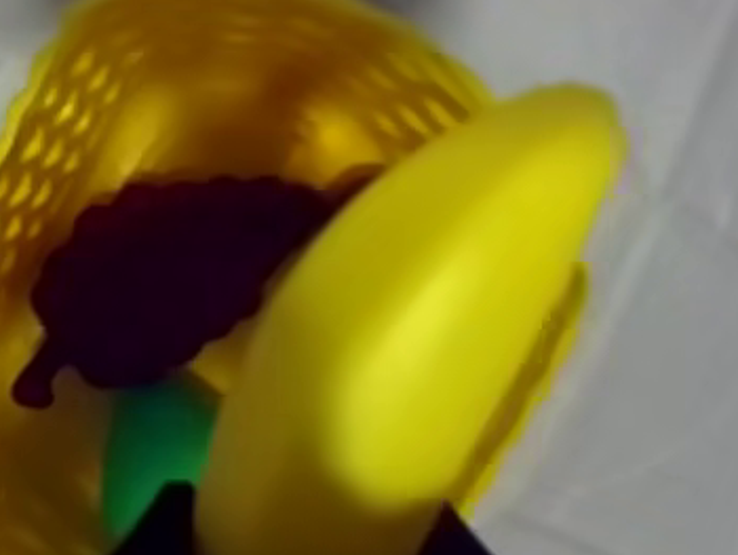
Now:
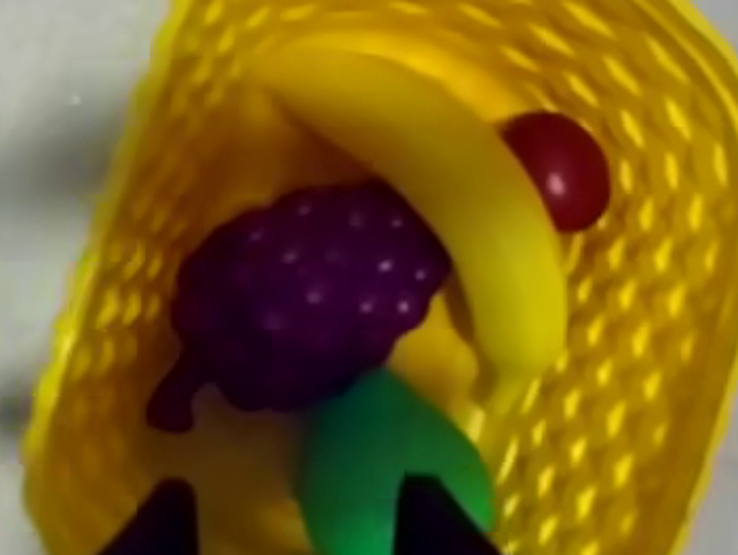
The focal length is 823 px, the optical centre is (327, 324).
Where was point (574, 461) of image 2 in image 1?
hidden
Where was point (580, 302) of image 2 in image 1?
hidden
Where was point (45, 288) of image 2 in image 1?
out of view
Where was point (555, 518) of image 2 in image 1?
hidden
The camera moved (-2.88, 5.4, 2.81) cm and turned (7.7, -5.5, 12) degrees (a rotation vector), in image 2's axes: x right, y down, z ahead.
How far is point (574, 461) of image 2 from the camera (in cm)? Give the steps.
Match in image 1: hidden, so can't triangulate
Depth by eye ~ 26.7 cm
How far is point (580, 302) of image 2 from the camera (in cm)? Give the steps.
Match in image 1: hidden, so can't triangulate
Depth by eye ~ 28.4 cm
